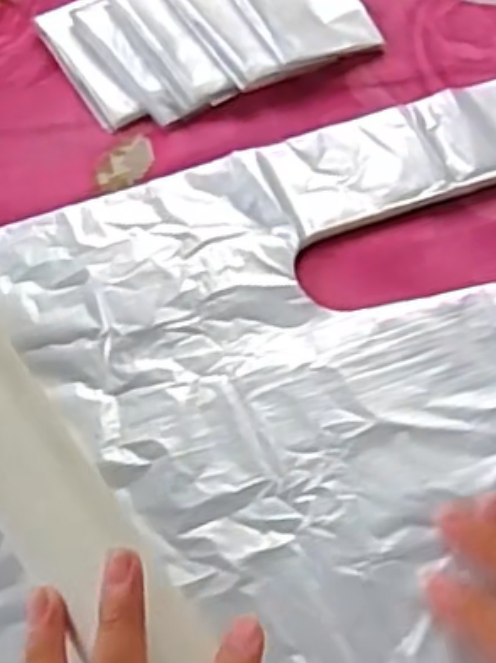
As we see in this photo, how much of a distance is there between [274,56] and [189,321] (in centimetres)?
14.6

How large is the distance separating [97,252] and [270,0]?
0.167 metres

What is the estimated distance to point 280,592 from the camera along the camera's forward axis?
374 mm

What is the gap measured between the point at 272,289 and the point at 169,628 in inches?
5.83

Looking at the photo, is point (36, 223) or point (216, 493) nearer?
point (216, 493)

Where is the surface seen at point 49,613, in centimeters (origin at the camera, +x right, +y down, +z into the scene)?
(-6.6, 9.2, 33.5)

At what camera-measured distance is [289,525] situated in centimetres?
38.5

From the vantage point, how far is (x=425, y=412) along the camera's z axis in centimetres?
40.4

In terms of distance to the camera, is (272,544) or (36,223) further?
(36,223)

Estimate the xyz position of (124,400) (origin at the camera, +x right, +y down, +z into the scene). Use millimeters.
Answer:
(-51, 27, 401)

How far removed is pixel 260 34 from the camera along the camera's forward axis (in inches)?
18.59

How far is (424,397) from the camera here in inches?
16.01

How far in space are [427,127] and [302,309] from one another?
114 millimetres

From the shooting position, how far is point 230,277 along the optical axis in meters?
0.429

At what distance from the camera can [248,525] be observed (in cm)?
38.5

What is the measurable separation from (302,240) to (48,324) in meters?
0.118

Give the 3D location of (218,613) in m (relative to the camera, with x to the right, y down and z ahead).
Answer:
(-0.011, 0.102, 0.369)

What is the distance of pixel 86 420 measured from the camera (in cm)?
40.2

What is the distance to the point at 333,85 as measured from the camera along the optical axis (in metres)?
0.481

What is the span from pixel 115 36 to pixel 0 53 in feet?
0.204
